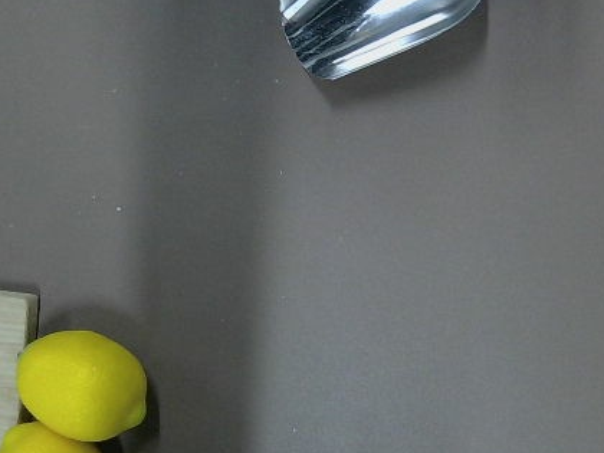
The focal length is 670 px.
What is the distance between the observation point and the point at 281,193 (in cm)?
46.8

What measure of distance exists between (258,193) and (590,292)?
23.6 cm

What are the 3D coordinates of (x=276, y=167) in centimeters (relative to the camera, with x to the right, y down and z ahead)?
(-1.7, -4.1, 46.8)

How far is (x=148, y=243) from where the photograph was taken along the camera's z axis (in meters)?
0.485

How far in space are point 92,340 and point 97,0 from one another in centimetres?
23.7

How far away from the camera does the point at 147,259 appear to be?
0.485m

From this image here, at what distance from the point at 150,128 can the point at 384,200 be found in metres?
0.173

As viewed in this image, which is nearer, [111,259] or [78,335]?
[78,335]

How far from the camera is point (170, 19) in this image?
476mm

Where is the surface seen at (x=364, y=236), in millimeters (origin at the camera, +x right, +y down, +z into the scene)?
(43, 7, 461)

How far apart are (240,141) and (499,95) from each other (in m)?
0.180

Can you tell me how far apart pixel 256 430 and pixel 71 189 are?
0.712 feet

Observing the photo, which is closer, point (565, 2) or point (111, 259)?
point (565, 2)

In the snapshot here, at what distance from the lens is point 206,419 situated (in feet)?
1.585

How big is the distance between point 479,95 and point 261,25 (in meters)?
0.158

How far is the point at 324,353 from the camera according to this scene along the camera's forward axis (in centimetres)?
46.8

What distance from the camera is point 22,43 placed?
19.40 inches

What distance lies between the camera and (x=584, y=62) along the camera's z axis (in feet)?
1.421

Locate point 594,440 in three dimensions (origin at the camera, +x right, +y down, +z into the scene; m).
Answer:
(0.198, 0.145, 0.442)

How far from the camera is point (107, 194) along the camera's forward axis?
0.488 metres

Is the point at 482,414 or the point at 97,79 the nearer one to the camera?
the point at 482,414
